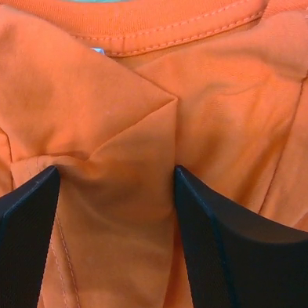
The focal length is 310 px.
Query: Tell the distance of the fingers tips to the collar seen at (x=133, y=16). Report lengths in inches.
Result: Approx. 3.0 inches
